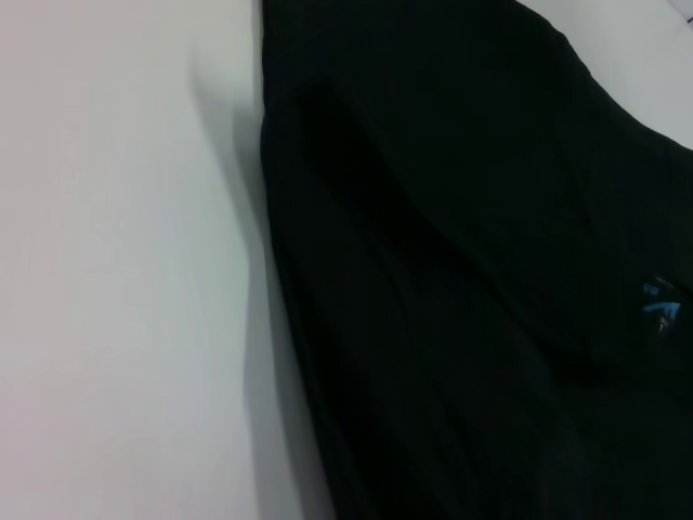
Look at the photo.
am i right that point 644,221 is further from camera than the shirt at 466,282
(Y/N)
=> Y
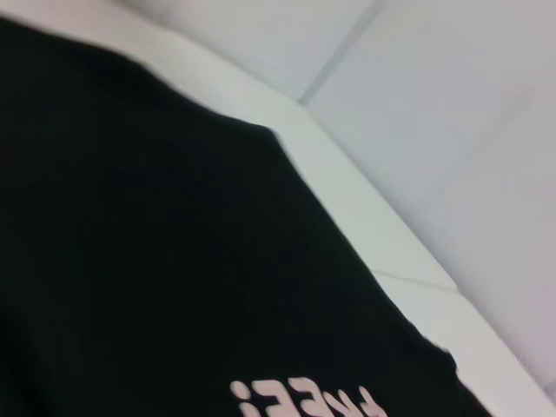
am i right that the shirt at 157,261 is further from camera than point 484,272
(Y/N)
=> N
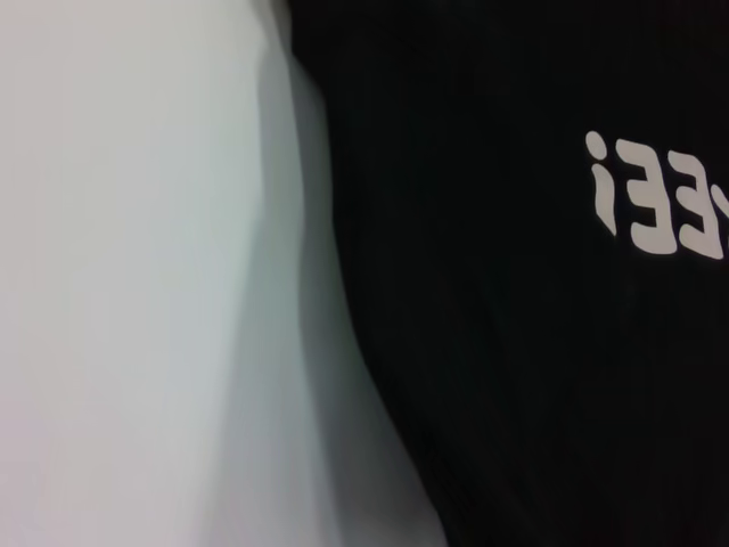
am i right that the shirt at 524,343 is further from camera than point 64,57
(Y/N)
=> Y
